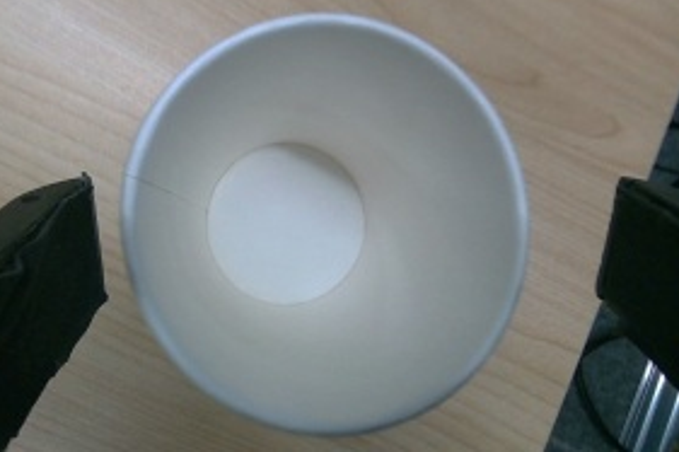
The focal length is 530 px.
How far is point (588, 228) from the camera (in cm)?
21.5
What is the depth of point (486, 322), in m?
0.108
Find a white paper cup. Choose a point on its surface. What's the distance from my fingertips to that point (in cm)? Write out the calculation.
Where the fingertips would meet: at (342, 192), depth ≈ 11.2 cm
White paper cup: at (325, 228), depth ≈ 19.0 cm
Ahead = object depth - fingertip depth = 19.0 - 11.2 = 7.8 cm
Right of the fingertips ≈ 0.0 cm
Down from the fingertips ≈ 1.8 cm
Straight-line distance = √(ahead² + right² + down²) = √(7.8² + 0.0² + 1.8²) = 8.0 cm
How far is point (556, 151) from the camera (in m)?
0.217
